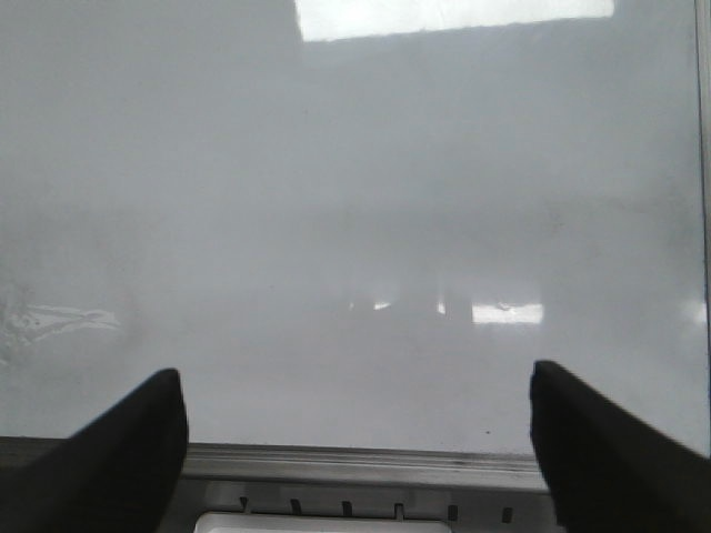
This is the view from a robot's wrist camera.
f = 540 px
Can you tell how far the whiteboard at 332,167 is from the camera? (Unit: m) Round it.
0.31 m
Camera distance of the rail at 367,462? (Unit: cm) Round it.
31 cm
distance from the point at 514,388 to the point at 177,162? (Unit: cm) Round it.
23 cm
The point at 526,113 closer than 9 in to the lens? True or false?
False
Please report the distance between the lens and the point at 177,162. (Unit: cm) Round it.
32 cm
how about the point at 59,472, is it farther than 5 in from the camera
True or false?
False
